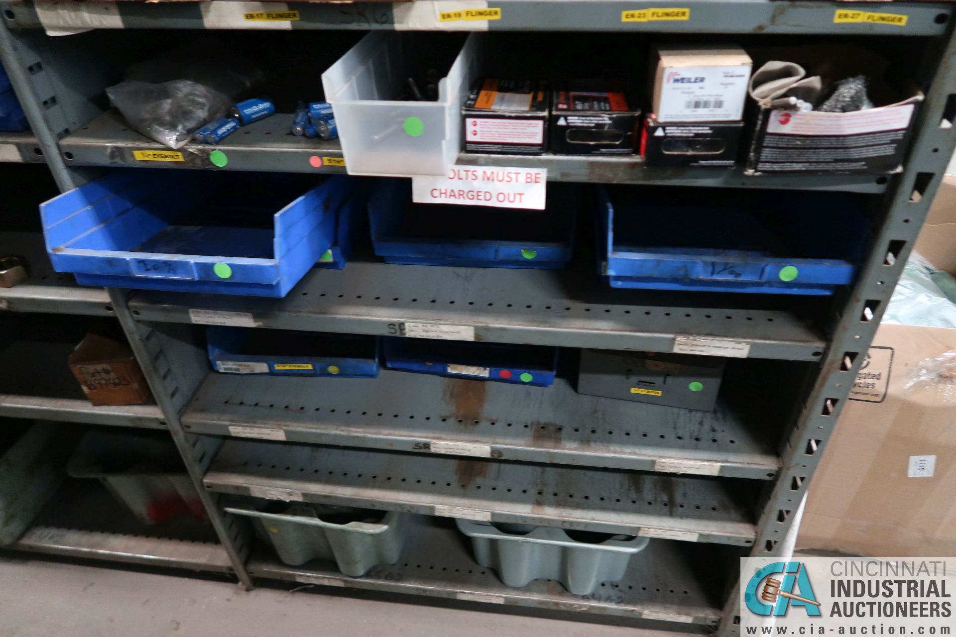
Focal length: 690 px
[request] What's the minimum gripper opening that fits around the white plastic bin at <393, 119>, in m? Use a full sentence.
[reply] The white plastic bin at <393, 119> has a width of 0.134 m.
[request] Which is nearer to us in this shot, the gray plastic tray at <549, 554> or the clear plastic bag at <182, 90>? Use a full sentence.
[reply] Depth-wise, of the gray plastic tray at <549, 554> and the clear plastic bag at <182, 90>, the nearer is the clear plastic bag.
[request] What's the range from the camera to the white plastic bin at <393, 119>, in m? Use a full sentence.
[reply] The distance between the lens and the white plastic bin at <393, 119> is 0.686 m.
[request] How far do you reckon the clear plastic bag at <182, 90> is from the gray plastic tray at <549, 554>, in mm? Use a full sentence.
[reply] The distance from the clear plastic bag at <182, 90> to the gray plastic tray at <549, 554> is 874 mm.
